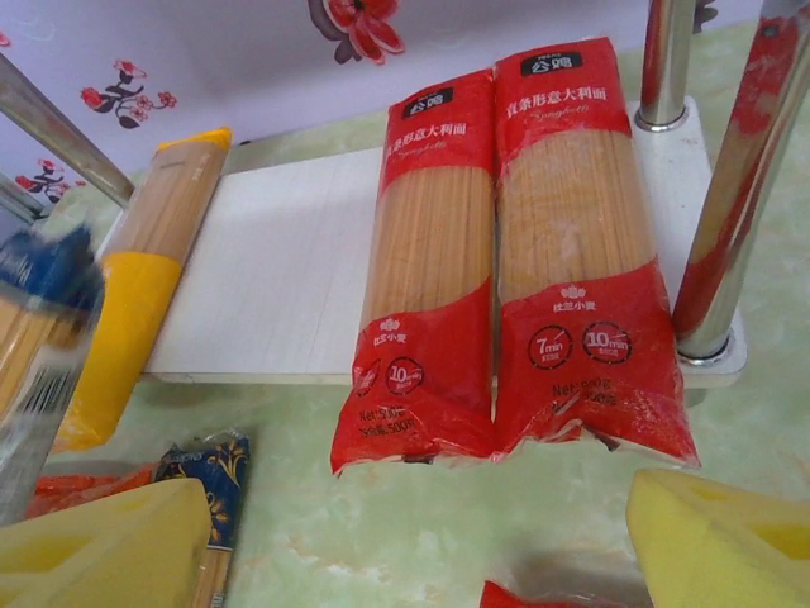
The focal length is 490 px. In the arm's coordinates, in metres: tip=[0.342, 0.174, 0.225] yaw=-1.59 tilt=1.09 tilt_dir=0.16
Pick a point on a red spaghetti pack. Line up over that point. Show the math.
Red spaghetti pack: pixel (589, 360)
Where the gripper would land: (560, 597)
Offset right in the picture ≈ 0.040 m
Offset up in the picture ≈ 0.077 m
Picture right, in the arm's axes = (cos(yaw), sin(yaw)) = (cos(-1.59), sin(-1.59)) = (-0.019, -1.000)
Picture up, in the arm's axes = (-sin(yaw), cos(yaw)) = (1.000, -0.019)
Move = offset right * picture right + offset up * picture up = 0.040 * (-0.019, -1.000) + 0.077 * (1.000, -0.019) = (0.076, -0.041) m
Goal = tip + move = (0.342, 0.174) + (0.076, -0.041) = (0.418, 0.133) m
Length of the move = sqrt(0.076^2 + (-0.041)^2) = 0.086 m
Lined up before moving (within 0.02 m)? 0.086 >= 0.02, so no
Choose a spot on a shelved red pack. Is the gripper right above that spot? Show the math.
Shelved red pack: pixel (420, 399)
Where the gripper would land: (560, 597)
Offset right in the picture ≈ -0.036 m
Offset up in the picture ≈ 0.073 m
Picture right, in the arm's axes = (cos(yaw), sin(yaw)) = (cos(-1.59), sin(-1.59)) = (-0.019, -1.000)
Picture up, in the arm's axes = (-sin(yaw), cos(yaw)) = (1.000, -0.019)
Move = offset right * picture right + offset up * picture up = -0.036 * (-0.019, -1.000) + 0.073 * (1.000, -0.019) = (0.074, 0.035) m
Goal = tip + move = (0.342, 0.174) + (0.074, 0.035) = (0.416, 0.209) m
Length of the move = sqrt(0.074^2 + 0.035^2) = 0.082 m
Lined up (within 0.02 m)? 0.082 >= 0.02, so no
